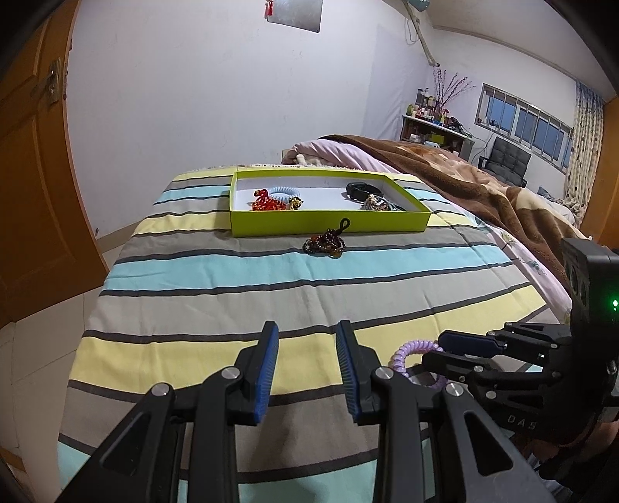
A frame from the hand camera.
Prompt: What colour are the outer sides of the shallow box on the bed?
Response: The outer sides of the box are lime green.

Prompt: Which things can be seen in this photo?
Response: In view are a bed with a striped sheet, a shallow box holding small accessories, a dark beaded item, a coiled tie, black grippers, a brown blanket, a door, a chair, a window and a curtain.

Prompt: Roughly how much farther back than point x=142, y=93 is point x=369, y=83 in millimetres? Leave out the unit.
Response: 785

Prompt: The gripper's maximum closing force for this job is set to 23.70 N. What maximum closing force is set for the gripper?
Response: The maximum closing force is set to 23.70 N.

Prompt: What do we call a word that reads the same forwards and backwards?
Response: It is called a palindrome.

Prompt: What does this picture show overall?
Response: It shows a bedroom where black robot-style grippers are held over a striped bed with a shallow box of small accessories on it, and another gripper at the right is near a coiled tie.

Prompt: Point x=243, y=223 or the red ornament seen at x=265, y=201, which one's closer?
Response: point x=243, y=223

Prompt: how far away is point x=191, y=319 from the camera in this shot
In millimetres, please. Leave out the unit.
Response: 175

